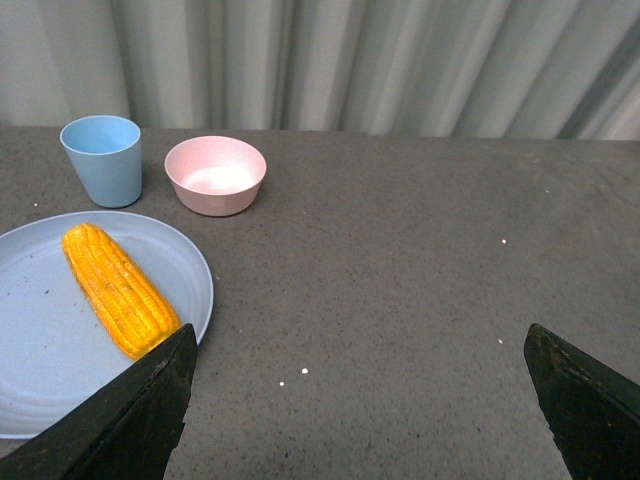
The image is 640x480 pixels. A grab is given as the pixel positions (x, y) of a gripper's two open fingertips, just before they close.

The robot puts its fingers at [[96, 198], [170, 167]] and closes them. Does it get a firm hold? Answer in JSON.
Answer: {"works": false, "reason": "misses"}

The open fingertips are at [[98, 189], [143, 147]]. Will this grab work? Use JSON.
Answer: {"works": true}

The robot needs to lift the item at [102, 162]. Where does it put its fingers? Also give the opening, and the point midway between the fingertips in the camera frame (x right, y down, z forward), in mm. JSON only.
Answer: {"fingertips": [[63, 178], [153, 167]], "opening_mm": 88, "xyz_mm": [-224, -77, 424]}

